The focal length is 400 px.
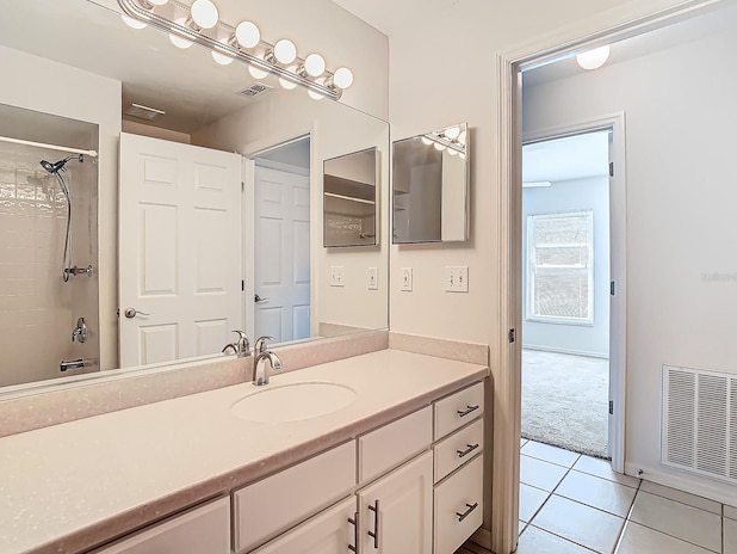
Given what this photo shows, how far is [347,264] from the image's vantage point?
1954 millimetres

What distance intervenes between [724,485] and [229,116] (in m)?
2.94

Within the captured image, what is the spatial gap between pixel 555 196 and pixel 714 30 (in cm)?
374

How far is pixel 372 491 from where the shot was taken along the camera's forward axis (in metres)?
1.13

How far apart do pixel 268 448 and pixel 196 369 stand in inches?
21.4

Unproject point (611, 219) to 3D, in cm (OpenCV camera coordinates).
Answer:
(143, -34, 238)

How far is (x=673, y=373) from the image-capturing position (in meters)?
2.18

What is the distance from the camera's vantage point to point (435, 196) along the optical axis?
182cm

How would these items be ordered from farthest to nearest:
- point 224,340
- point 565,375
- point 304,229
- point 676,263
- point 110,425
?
point 565,375 > point 676,263 > point 304,229 > point 224,340 > point 110,425

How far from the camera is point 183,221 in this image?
1369 millimetres

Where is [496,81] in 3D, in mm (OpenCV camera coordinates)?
(522, -795, 1637)

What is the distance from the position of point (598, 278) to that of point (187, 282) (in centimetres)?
537

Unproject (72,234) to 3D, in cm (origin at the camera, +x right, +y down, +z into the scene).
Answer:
(-82, -12, 111)

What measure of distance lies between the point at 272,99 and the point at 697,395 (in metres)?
2.55

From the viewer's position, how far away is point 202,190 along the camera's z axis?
1.42 metres

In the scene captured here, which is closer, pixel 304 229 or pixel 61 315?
pixel 61 315

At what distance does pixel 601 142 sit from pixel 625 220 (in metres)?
1.94

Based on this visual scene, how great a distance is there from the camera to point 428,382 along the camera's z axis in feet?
4.65

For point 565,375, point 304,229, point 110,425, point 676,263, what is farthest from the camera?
point 565,375

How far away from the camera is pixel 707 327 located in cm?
209

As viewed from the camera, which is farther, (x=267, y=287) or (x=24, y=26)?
(x=267, y=287)

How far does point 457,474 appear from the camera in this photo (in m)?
1.49

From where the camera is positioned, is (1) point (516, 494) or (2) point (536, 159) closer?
(1) point (516, 494)
